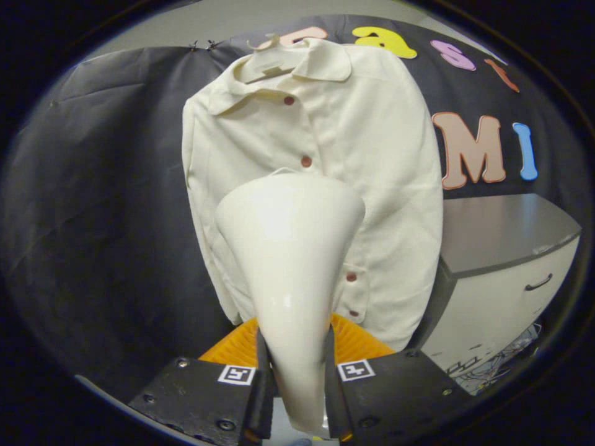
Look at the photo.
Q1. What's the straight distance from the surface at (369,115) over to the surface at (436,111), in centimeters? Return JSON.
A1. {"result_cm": 52.2}

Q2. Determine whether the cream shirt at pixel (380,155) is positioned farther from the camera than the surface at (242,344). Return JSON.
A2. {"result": true}

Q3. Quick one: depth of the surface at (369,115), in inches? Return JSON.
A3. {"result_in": 7.0}

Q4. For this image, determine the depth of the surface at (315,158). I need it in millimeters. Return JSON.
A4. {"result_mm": 225}

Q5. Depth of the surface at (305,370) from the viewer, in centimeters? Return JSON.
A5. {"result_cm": 8.2}

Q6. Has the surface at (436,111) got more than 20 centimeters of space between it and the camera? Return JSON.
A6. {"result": true}

